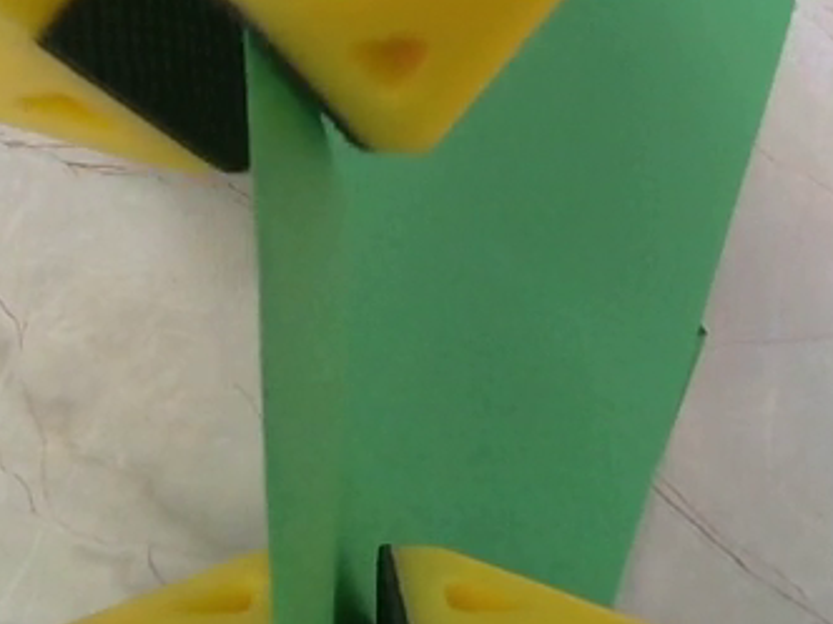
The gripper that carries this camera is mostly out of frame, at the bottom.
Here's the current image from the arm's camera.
The separation between the fingertips and the green paper at (480, 309) measures 0.044 metres.
